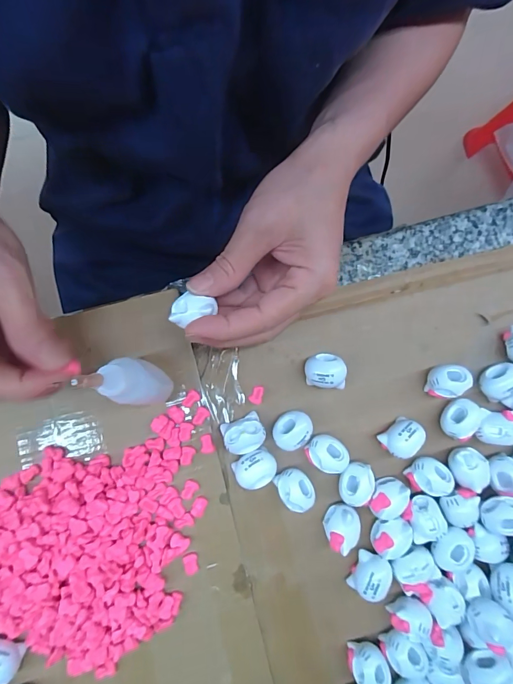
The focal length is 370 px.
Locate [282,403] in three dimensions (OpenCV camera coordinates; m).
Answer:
(0.017, 0.041, 0.245)

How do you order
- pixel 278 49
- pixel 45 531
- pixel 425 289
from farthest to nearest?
pixel 425 289 → pixel 45 531 → pixel 278 49

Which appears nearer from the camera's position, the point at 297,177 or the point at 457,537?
the point at 297,177

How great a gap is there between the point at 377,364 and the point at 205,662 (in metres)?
0.217

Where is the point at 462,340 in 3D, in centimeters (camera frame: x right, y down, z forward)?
(14.2, -0.1, 25.4)

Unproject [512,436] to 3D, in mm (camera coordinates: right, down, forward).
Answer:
(158, 58, 228)

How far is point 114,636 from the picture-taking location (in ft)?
0.715

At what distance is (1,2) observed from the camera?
0.160 m

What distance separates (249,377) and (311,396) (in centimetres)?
4.3

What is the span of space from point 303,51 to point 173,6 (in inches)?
2.90

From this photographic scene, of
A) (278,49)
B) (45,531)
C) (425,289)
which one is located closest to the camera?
(278,49)

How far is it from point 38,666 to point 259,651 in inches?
5.28

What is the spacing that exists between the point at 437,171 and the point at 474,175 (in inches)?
4.48

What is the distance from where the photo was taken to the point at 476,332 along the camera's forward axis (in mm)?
257

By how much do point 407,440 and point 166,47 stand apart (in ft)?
0.811

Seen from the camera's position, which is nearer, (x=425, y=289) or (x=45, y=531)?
(x=45, y=531)

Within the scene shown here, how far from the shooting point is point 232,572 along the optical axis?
23.2cm

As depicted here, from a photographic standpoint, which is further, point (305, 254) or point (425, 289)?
point (425, 289)

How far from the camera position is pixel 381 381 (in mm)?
253

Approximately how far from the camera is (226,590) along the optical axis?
231mm

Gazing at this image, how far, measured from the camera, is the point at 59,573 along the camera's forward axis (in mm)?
215

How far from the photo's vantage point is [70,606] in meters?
0.209

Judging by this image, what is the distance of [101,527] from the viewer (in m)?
0.218
